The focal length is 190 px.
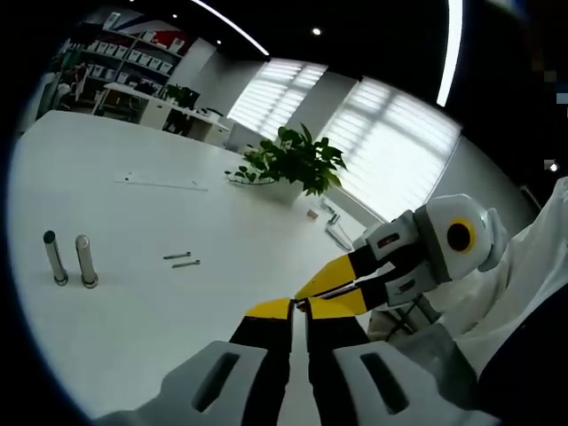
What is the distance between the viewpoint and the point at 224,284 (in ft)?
0.886

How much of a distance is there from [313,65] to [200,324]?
3.916 meters

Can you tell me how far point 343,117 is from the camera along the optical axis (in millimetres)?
2427

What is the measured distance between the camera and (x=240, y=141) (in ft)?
5.076

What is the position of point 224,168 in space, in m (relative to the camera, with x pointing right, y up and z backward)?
(-0.326, 0.220, -0.788)

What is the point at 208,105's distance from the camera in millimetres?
3949

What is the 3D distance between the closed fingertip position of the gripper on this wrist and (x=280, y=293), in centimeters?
23.5

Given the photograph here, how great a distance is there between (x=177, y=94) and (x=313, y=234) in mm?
3108

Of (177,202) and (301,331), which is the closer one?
(301,331)

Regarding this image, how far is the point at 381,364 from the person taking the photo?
4.5 cm

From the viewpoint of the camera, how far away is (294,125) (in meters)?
2.745

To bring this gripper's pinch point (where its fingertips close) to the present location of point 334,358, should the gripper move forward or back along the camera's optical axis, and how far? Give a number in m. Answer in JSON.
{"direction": "back", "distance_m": 0.064}

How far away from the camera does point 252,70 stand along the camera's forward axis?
3.360 metres

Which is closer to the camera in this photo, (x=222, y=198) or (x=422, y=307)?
(x=222, y=198)

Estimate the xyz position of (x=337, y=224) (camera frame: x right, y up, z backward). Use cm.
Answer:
(25.1, -4.9, -111.8)

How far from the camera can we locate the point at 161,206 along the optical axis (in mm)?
318

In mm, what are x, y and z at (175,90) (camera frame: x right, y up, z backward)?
(-1914, 1992, -2008)

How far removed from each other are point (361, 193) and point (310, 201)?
1.335 metres

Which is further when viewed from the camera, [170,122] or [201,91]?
[201,91]

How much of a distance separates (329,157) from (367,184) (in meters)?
1.690

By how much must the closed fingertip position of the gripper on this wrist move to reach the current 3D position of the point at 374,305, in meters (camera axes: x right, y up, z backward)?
(0.056, -0.009, -0.007)

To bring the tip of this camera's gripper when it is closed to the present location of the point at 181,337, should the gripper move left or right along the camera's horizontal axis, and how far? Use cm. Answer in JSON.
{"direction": "left", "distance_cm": 13.5}

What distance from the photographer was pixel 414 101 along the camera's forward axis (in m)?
1.921

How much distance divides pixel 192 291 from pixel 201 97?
5.580 m

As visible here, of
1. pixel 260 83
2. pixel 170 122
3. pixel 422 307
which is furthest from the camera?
pixel 260 83

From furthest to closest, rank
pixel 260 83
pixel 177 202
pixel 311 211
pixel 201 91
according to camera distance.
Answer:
1. pixel 201 91
2. pixel 260 83
3. pixel 311 211
4. pixel 177 202

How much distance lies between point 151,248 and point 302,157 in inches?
26.20
